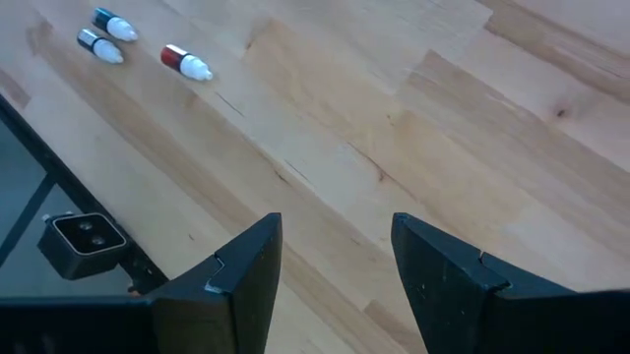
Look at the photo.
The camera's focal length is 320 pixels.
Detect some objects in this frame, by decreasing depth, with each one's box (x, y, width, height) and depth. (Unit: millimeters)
1. blue marker bottle: [92, 8, 46, 33], 296 mm
2. red marker bottle: [160, 44, 54, 37], 261 mm
3. black camera: [37, 213, 92, 67], 247 mm

